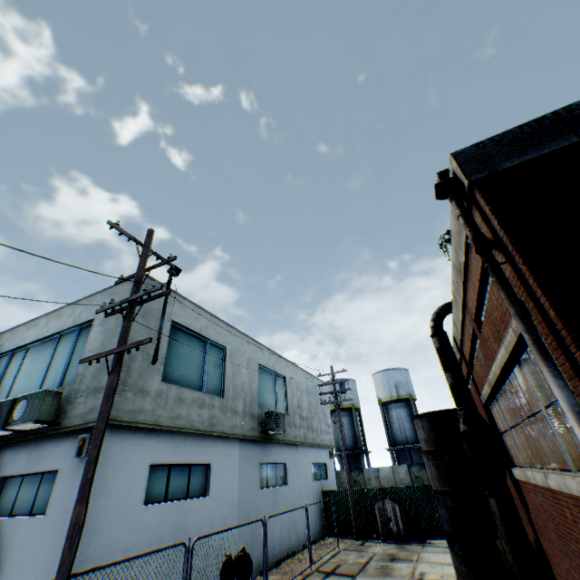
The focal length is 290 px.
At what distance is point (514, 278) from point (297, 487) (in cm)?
1735

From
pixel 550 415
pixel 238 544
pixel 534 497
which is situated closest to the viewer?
pixel 550 415

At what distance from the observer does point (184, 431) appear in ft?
34.0

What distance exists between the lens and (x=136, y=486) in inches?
328

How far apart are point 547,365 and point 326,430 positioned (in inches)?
876

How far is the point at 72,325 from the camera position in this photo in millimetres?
11188

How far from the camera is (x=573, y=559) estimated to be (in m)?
4.85

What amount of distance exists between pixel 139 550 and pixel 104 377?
4.80 metres

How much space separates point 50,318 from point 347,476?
1807cm

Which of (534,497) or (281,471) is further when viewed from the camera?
(281,471)

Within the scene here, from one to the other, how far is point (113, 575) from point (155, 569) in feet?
4.41

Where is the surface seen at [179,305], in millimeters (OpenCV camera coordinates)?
(-4515, 650, 11891)

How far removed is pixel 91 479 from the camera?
5.45m

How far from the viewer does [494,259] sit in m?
3.61

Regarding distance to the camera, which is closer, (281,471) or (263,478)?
(263,478)

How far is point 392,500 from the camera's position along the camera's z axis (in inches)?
676

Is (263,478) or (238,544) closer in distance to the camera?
(238,544)

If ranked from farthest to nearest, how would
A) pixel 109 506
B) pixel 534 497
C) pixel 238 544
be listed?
pixel 238 544 > pixel 109 506 > pixel 534 497

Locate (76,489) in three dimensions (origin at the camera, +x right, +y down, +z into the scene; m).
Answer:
(-5.56, 5.21, 7.56)

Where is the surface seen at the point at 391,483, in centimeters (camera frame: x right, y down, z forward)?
(796, 1524, 2284)

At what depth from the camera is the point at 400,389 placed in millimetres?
30891

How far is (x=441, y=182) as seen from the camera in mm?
4340

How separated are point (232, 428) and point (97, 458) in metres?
7.63
